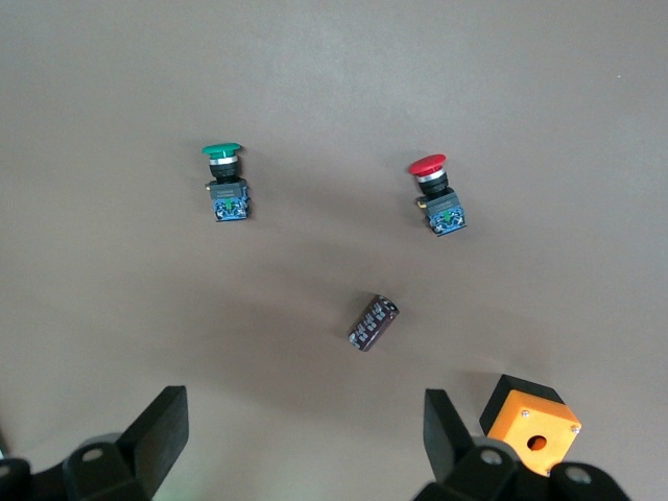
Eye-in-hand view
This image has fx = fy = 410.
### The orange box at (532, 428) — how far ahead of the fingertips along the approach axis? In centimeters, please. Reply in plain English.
The along-axis distance from the fingertips to the orange box at (532, 428) works out to 25.8 centimeters.

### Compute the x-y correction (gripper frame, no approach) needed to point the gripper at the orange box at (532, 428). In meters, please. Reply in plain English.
To line the gripper up with the orange box at (532, 428) in its own frame, it should move 0.229 meters right and 0.166 meters down.

